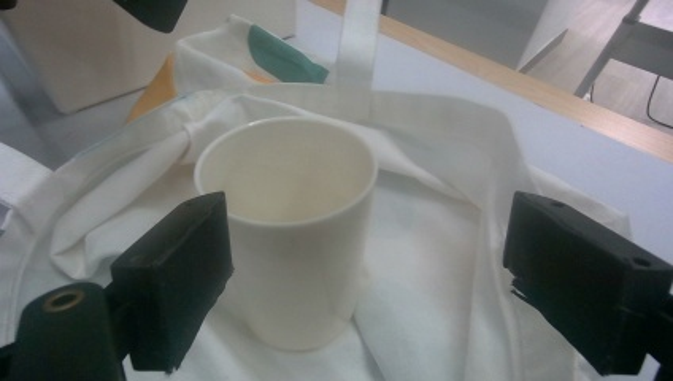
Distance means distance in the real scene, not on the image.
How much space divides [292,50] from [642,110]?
1884 mm

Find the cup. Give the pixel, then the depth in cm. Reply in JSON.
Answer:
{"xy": [289, 230], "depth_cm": 12.2}

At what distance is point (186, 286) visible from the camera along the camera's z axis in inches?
2.68

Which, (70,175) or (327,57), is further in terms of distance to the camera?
(327,57)

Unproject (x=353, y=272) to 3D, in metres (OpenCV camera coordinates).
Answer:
(0.008, 0.039, 0.164)

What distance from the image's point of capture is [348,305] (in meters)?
0.176

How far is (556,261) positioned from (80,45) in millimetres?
362

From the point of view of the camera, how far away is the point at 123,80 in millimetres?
326

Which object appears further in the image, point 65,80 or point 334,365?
point 65,80

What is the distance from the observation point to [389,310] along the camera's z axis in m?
0.189

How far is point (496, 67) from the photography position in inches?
18.60

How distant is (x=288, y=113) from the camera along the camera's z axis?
23.3 cm

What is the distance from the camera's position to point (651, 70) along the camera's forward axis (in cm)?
131.8

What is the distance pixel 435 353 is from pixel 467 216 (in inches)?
3.78

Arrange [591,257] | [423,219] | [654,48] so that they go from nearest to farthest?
[591,257] < [423,219] < [654,48]

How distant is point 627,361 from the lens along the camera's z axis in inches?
2.57

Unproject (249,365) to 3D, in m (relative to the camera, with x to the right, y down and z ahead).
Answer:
(-0.043, 0.089, 0.173)
